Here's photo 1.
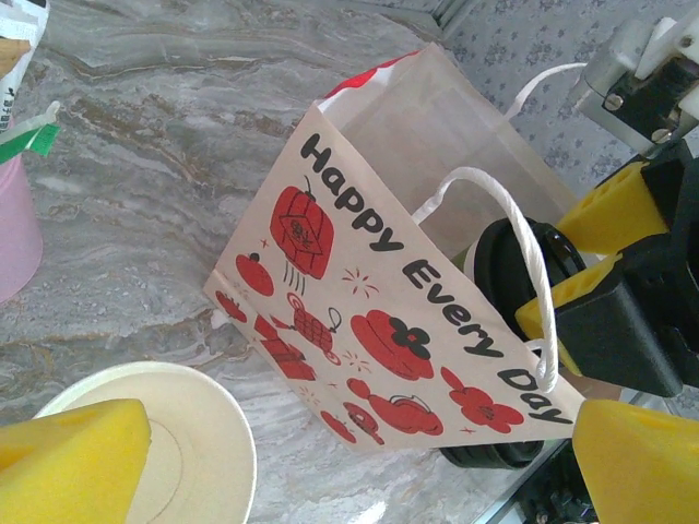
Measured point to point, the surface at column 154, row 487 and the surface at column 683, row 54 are 12.2 inches apart.
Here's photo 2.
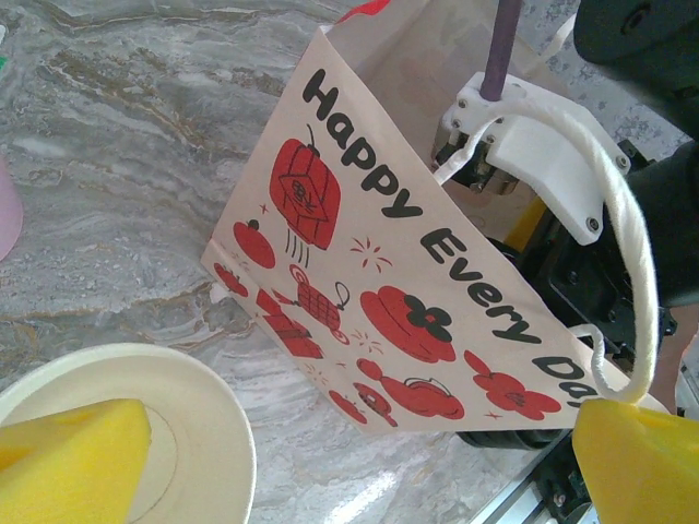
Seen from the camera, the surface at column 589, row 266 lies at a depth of 6.5 inches.
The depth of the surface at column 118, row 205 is 13.8 inches.
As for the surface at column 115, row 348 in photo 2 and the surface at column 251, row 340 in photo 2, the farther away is the surface at column 251, row 340 in photo 2.
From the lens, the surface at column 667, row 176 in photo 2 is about 5.8 inches away.
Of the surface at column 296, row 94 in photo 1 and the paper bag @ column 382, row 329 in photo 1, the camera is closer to the paper bag @ column 382, row 329 in photo 1.
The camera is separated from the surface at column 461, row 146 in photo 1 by 11.0 inches.
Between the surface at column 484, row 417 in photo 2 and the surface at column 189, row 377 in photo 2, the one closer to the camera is the surface at column 189, row 377 in photo 2.
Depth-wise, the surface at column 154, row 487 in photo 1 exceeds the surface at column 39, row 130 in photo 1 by 2.5 inches.
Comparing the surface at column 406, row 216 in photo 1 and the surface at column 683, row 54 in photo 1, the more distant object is the surface at column 406, row 216 in photo 1.
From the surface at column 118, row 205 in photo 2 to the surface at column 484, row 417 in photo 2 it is 12.5 inches.
